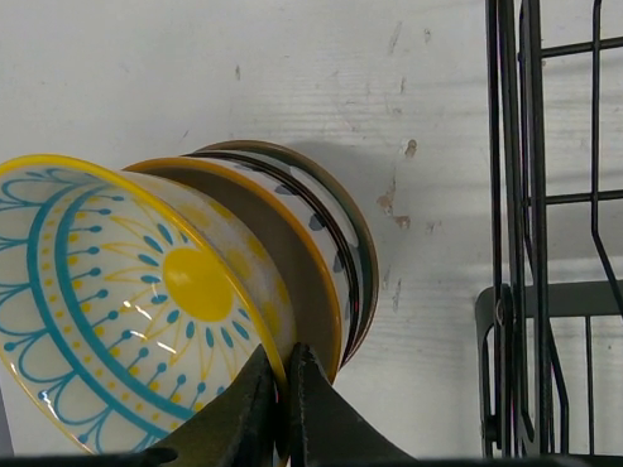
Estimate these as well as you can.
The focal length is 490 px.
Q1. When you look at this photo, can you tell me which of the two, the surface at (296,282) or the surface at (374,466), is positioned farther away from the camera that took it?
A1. surface at (296,282)

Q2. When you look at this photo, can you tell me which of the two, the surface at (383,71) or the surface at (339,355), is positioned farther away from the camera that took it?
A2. surface at (383,71)

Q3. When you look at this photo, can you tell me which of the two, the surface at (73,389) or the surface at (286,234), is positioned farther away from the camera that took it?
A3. surface at (73,389)

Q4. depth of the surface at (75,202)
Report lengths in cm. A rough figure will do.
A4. 16

